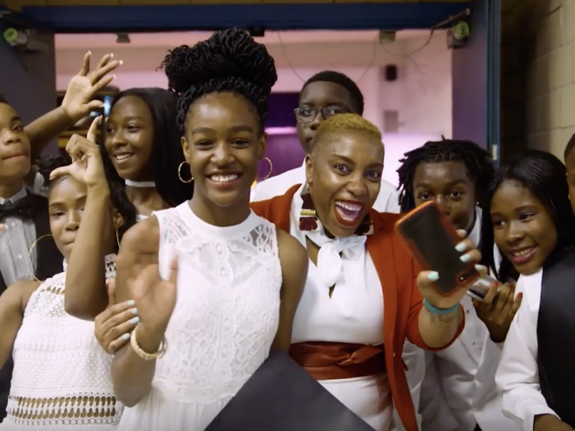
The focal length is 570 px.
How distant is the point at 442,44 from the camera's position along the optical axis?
7.01ft

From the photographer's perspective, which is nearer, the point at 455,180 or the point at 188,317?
the point at 188,317

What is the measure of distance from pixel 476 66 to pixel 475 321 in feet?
3.06

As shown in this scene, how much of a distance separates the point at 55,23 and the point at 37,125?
3.09 feet

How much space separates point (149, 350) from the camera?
0.81m

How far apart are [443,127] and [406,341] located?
1.38 m

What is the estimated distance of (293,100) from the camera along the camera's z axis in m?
1.94

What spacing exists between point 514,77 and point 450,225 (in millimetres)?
1399

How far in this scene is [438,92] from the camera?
2355 millimetres

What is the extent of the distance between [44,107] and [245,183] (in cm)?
57

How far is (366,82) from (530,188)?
1732mm

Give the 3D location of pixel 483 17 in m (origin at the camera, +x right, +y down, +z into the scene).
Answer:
(0.58, -0.58, 1.70)

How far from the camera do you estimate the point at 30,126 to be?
101 cm

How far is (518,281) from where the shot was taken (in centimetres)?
111

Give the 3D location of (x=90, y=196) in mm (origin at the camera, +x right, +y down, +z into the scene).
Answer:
(-307, -29, 885)

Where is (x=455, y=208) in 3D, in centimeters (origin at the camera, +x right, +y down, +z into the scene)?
(34, -1, 116)

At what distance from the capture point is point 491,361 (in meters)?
1.16

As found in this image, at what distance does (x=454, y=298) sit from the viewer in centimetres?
87

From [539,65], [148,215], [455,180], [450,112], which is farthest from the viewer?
[450,112]

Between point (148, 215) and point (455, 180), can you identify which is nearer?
point (148, 215)

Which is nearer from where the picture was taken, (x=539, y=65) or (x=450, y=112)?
(x=539, y=65)

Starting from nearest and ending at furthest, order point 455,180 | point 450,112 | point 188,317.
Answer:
1. point 188,317
2. point 455,180
3. point 450,112

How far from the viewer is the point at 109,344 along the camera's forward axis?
32.3 inches
